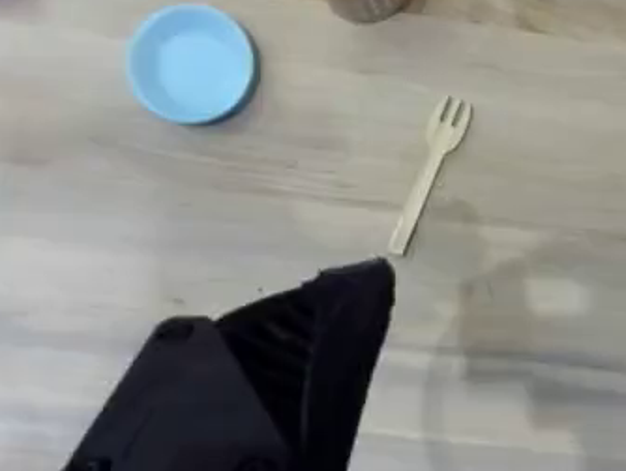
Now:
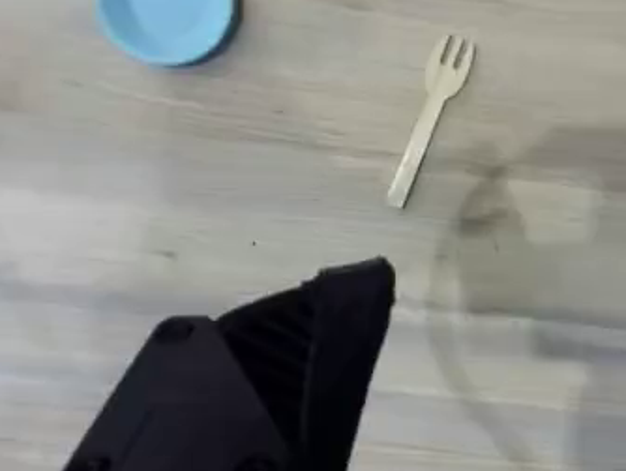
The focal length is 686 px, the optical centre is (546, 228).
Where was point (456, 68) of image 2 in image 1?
[454, 126]
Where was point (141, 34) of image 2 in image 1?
[166, 96]
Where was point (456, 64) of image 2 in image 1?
[454, 122]
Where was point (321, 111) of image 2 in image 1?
[329, 166]
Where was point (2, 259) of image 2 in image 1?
[17, 306]
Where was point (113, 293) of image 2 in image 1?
[121, 338]
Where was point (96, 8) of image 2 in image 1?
[126, 73]
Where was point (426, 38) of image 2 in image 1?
[427, 100]
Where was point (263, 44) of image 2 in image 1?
[278, 105]
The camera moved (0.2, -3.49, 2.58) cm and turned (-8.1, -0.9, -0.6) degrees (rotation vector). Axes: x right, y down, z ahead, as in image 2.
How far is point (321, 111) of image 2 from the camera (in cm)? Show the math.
Same point in image 1: (329, 166)
Lens distortion: small
Without the rotation = (329, 166) rotated by (8.1, 0.9, 0.6) degrees = (337, 65)
Shift in y = 65 - 111 = -46 px
Pixels from centre = 65 - 228 = -163 px
Depth = (focal length * move down - pixels from centre * move ahead) / shift = (686 * (-3.49) - (-163) * 2.58) / (-46) = (-2394.14 - (-420.54)) / (-46) = -1973.6 / (-46) = 42.9 cm
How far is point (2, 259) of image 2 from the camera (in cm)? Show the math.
Same point in image 1: (17, 306)
Lens distortion: small
Without the rotation = (17, 306) rotated by (8.1, 0.9, 0.6) degrees = (36, 203)
Shift in y = 203 - 259 = -56 px
Pixels from centre = 203 - 228 = -25 px
Depth = (focal length * move down - pixels from centre * move ahead) / shift = (686 * (-3.49) - (-25) * 2.58) / (-56) = (-2394.14 - (-64.5)) / (-56) = -2329.64 / (-56) = 41.6 cm
